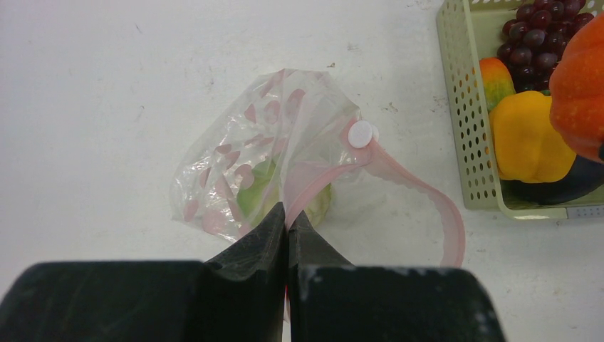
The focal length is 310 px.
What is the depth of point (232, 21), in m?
0.423
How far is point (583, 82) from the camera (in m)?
0.137
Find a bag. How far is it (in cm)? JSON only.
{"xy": [263, 167], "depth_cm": 34.4}
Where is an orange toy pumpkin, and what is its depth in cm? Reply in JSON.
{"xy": [578, 76], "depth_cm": 13.9}
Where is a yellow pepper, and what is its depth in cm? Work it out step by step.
Location: (535, 156)
Edge pixels: (521, 92), (541, 182)
Size in the image = √((541 - 521)² + (182 - 92)²) = 92 px
Real size ≈ 8.6 cm
Depth = focal length × real size / size in the image = 310 × 8.6 / 92 = 29.0 cm
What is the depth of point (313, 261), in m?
0.079
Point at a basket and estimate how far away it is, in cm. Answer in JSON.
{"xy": [460, 30], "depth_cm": 35.1}
